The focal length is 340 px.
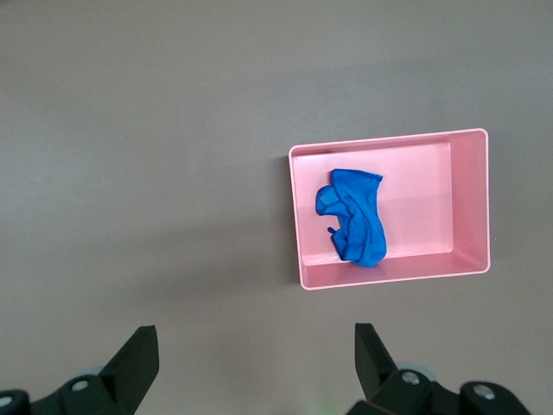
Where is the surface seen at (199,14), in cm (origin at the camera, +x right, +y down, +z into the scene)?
(-14.3, -35.0, 59.6)

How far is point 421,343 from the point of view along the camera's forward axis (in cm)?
67.7

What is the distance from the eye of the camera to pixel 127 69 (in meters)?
0.609

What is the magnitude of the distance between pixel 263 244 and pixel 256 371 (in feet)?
0.883

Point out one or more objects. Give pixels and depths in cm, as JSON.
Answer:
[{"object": "pink bin", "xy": [471, 203], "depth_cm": 58.1}, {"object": "cloth", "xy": [354, 217], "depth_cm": 61.4}]

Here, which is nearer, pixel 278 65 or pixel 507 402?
pixel 507 402

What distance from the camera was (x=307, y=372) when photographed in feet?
2.251

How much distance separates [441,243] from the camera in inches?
25.44

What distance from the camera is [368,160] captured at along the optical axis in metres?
0.628

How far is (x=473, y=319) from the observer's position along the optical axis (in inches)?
26.39

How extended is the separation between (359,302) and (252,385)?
11.10 inches

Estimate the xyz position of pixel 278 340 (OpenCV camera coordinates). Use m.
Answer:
(0.000, 0.266, 0.677)

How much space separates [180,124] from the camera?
62.2 centimetres

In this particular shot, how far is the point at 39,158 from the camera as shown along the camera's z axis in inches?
24.85

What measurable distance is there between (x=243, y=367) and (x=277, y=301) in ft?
0.523

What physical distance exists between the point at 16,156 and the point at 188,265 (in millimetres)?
386

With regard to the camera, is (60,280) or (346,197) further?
(60,280)

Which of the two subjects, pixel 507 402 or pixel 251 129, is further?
pixel 251 129
